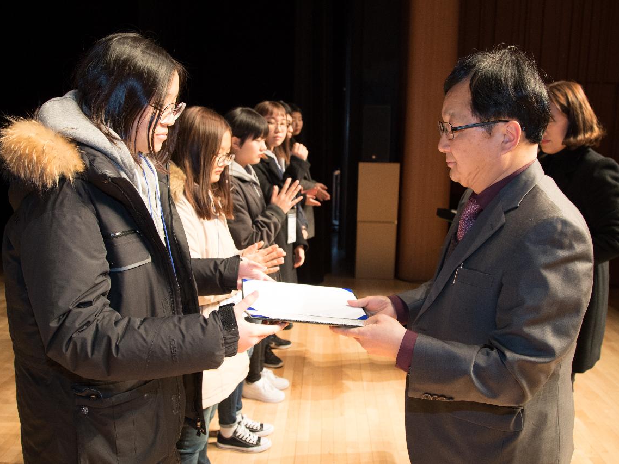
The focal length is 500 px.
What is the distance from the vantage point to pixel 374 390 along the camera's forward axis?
3.26 m

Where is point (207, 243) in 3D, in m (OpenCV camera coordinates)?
(-0.41, 0.05, 2.01)

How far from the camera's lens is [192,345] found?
1069 millimetres

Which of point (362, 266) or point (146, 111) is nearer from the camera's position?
point (146, 111)

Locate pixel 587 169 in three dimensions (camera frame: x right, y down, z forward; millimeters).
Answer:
(1310, -295, 2383)

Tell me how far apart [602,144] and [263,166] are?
14.8 ft

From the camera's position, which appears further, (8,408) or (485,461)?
(8,408)

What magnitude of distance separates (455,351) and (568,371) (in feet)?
1.13

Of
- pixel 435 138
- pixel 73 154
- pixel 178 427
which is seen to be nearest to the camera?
pixel 73 154

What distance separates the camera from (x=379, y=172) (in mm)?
5758

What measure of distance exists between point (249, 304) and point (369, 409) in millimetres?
2094

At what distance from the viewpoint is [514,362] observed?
1028mm

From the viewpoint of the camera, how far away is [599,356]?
2394 millimetres

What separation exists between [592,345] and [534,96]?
171 cm

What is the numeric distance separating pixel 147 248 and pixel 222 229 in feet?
3.14

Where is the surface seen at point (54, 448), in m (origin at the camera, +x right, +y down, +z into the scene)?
(-0.58, 0.50, 1.14)

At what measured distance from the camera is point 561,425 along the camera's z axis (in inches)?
46.5

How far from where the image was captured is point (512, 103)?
3.70 ft

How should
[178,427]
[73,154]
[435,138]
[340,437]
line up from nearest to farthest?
[73,154]
[178,427]
[340,437]
[435,138]

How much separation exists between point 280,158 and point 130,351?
2760mm

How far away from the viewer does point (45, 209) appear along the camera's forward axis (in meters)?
1.02

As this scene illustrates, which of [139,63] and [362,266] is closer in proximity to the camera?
[139,63]

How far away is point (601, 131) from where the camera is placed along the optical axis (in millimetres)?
2441
